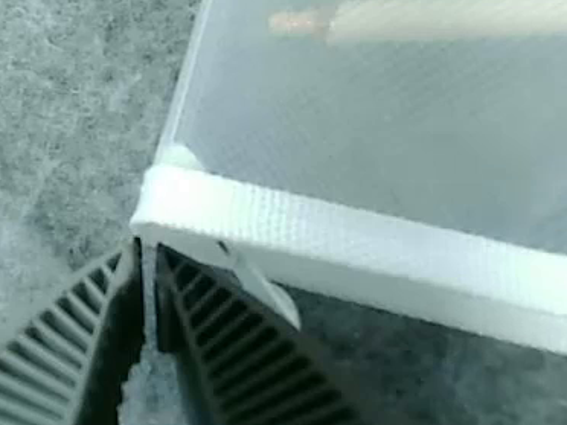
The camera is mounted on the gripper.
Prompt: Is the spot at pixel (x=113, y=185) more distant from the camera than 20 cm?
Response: nope

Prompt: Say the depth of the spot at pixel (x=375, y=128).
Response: 15 cm

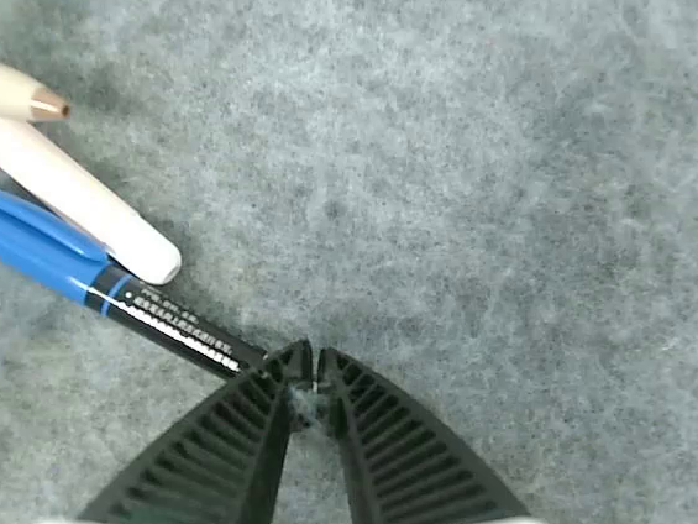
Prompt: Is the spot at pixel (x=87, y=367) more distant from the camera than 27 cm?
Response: nope

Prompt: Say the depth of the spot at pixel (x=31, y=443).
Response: 13 cm

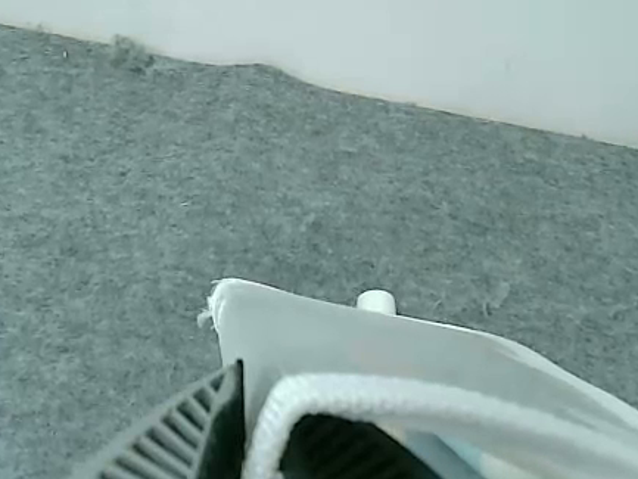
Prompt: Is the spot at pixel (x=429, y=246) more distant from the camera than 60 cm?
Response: nope

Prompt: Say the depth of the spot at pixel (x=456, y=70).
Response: 41 cm

